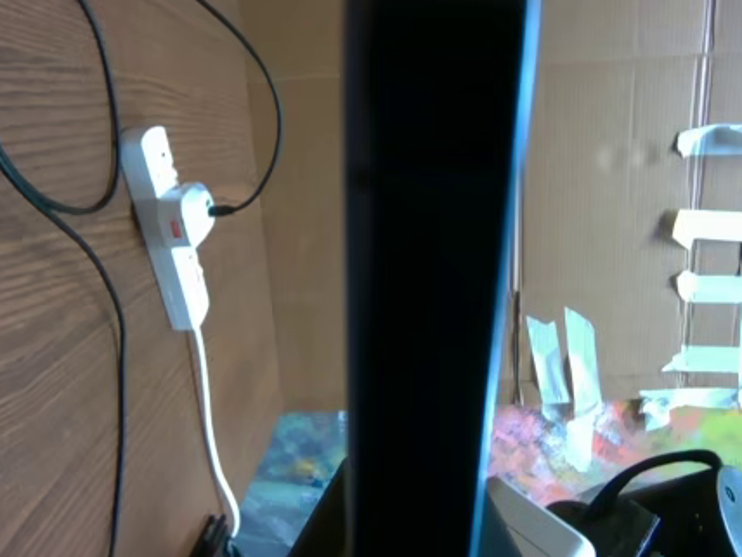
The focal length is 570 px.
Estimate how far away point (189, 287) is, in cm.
57.4
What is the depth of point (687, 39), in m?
0.896
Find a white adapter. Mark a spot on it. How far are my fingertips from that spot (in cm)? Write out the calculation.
Where the fingertips would meet: at (379, 484), depth ≈ 9.5 cm
White adapter: at (172, 205), depth ≈ 50.6 cm
Forward = object depth − fingertip depth = 50.6 − 9.5 = 41.1 cm
Right of the fingertips ≈ -19.0 cm
Down from the fingertips ≈ -10.5 cm
Straight-line distance = √(forward² + right² + down²) = √(41.1² + (-19.0)² + (-10.5)²) = 46.5 cm
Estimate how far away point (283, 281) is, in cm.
101.7
